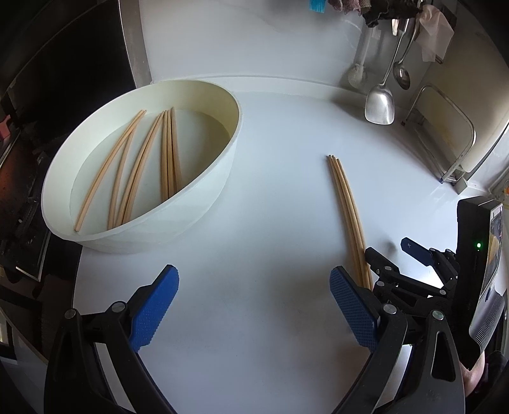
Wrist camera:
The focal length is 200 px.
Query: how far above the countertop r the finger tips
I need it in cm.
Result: around 6.5 centimetres
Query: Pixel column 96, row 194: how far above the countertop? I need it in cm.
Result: around 2.5 centimetres
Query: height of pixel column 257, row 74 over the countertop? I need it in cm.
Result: around 4.1 centimetres
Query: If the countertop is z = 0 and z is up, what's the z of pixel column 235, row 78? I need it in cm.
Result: around 3.4 centimetres
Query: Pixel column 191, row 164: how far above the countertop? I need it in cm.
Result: around 2.4 centimetres
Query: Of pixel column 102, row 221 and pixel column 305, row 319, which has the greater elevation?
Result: pixel column 102, row 221
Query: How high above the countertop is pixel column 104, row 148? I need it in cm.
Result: around 2.5 centimetres
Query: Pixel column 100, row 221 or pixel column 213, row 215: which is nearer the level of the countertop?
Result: pixel column 213, row 215
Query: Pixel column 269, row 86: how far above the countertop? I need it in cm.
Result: around 1.6 centimetres
